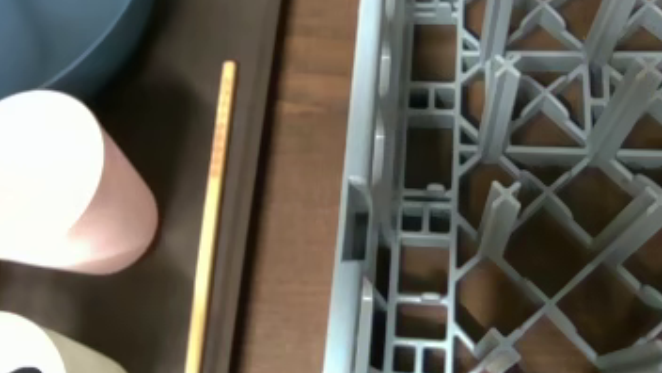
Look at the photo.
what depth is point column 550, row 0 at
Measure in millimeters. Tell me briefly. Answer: Its depth is about 329mm.
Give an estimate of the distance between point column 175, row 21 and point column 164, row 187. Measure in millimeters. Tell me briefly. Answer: The distance is about 111mm.
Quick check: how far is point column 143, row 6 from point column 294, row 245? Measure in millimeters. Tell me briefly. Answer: Somewhere around 160mm.
